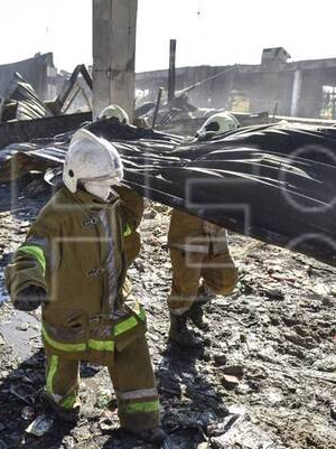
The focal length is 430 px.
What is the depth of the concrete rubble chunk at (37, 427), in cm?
257.2
